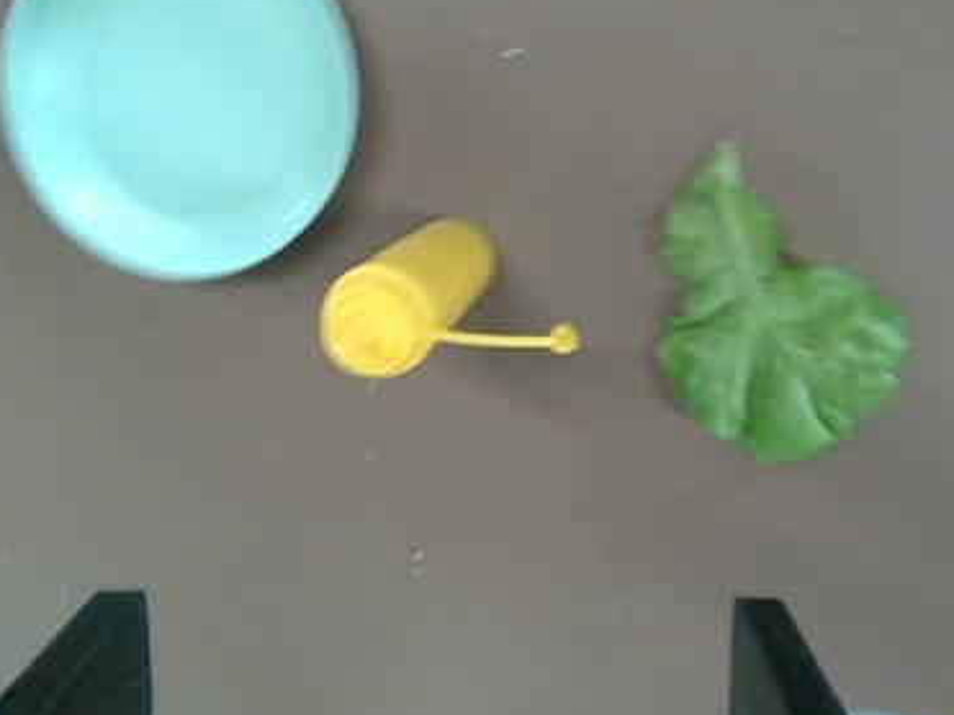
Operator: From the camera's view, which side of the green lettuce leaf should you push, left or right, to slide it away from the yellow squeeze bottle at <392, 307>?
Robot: left
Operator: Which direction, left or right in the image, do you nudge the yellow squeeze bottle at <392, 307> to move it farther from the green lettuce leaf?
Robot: left
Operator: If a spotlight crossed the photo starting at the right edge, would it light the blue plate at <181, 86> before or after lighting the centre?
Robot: after
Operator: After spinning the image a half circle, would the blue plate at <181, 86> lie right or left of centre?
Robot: right
